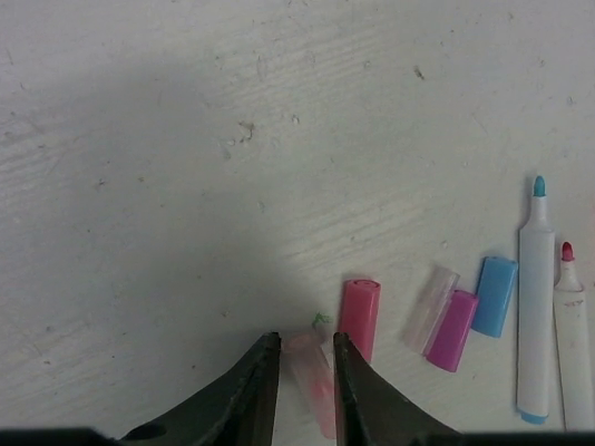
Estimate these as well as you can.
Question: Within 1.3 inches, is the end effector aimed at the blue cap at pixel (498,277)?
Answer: No

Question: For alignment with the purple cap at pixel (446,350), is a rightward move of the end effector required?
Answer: Yes

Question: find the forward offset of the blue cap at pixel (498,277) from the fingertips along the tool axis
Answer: Roughly 1.0 inches ahead of the tips.

